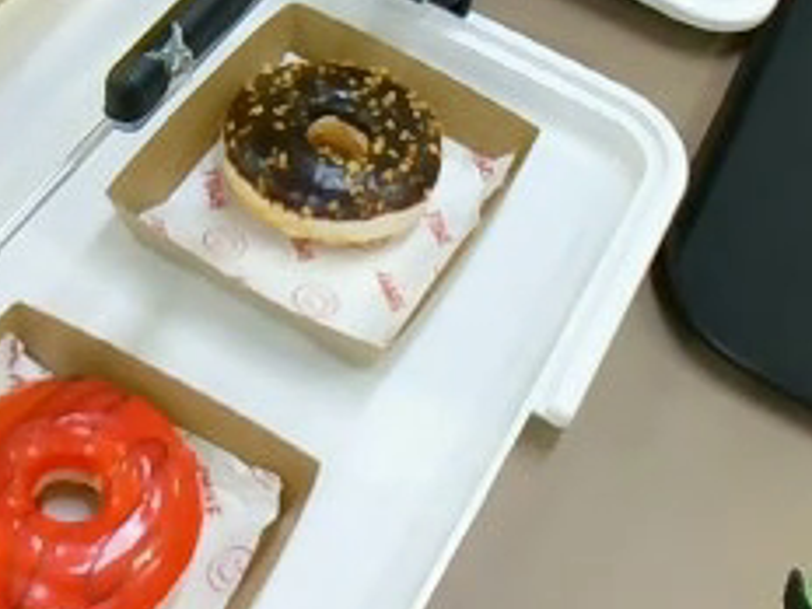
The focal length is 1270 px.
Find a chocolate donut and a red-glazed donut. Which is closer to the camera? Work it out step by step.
Chocolate donut: at (330, 148), depth ≈ 52.4 cm
Red-glazed donut: at (106, 568), depth ≈ 39.3 cm
Compare the depths: 39.3 < 52.4
Closer: red-glazed donut
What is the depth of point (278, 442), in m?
0.438
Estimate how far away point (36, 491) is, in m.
0.409
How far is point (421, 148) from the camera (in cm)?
53.5
